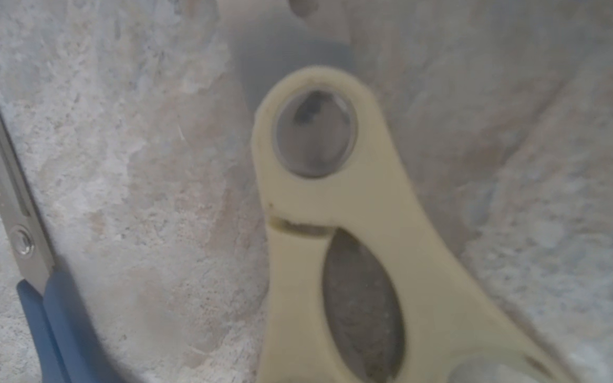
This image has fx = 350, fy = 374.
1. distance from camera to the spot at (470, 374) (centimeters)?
8.7
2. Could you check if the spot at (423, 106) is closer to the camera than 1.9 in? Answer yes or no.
No.
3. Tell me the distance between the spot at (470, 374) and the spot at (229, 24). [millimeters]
95
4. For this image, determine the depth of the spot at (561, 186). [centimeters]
7.8
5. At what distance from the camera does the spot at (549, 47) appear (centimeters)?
7.5
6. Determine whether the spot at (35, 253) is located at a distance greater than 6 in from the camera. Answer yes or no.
No.
